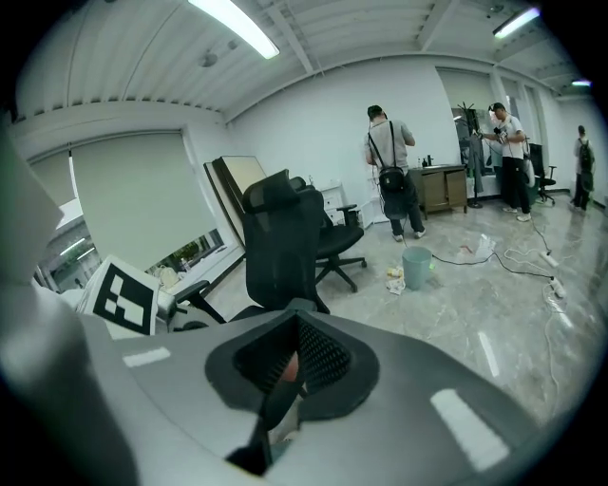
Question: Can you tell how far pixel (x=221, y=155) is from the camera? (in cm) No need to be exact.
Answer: Approx. 236 cm

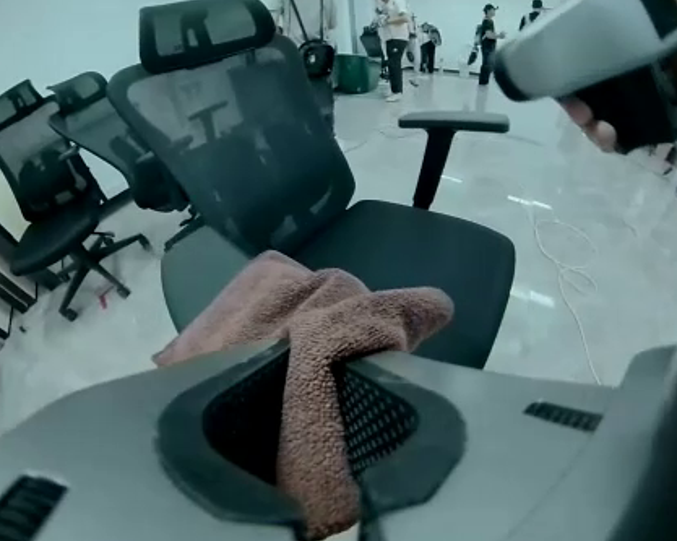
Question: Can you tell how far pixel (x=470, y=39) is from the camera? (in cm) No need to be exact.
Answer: Approx. 361 cm

